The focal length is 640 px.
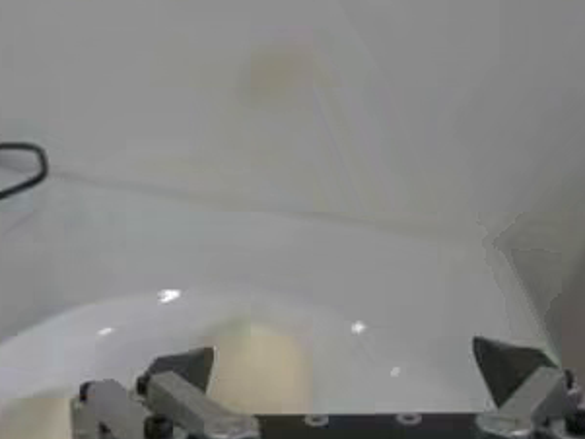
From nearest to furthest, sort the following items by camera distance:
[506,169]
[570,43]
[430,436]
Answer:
1. [430,436]
2. [570,43]
3. [506,169]

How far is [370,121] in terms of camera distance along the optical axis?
23.80 inches

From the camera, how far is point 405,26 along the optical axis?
1.857 ft

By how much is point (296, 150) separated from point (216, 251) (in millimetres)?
130

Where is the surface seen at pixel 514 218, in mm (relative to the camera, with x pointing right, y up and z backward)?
(222, 1, -633)

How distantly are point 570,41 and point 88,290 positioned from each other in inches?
18.65

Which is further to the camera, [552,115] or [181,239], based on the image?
[181,239]

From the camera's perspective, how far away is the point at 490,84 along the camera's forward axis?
1.905ft

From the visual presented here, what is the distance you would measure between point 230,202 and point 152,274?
0.365 ft

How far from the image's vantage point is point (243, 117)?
0.613m

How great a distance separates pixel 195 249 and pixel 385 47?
0.884 feet

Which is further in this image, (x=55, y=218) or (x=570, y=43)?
(x=55, y=218)

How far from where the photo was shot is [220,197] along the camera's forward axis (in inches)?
25.59

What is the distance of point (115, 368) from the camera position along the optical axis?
1.413 ft

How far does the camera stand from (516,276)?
2.131 ft

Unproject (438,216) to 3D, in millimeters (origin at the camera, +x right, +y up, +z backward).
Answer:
(146, 3, -638)

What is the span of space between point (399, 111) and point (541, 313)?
0.273 m

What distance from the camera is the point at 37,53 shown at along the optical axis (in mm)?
606

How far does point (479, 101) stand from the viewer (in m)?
0.588

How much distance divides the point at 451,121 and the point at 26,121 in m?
0.413

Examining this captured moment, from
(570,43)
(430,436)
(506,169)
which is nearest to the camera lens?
(430,436)

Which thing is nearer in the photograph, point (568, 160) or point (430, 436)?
point (430, 436)

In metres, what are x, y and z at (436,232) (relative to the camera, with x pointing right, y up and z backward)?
(0.146, -0.013, -0.646)
